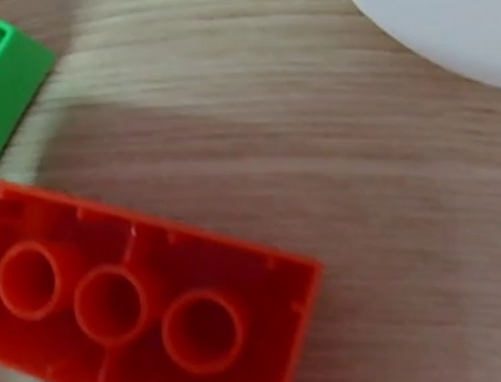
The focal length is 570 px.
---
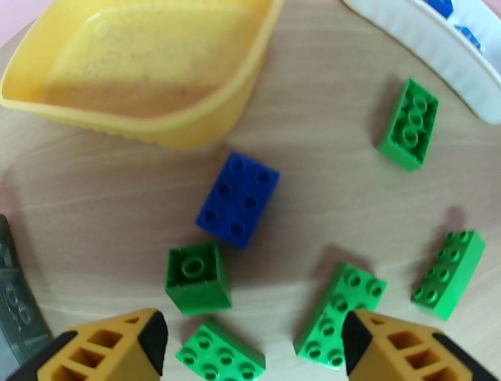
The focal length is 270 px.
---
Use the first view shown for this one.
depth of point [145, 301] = 0.087m
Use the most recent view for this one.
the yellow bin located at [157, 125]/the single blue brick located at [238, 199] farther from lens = the single blue brick
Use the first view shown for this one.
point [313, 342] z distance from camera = 0.105m
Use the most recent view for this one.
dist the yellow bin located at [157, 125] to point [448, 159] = 0.210m
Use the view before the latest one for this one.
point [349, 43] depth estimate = 0.109m
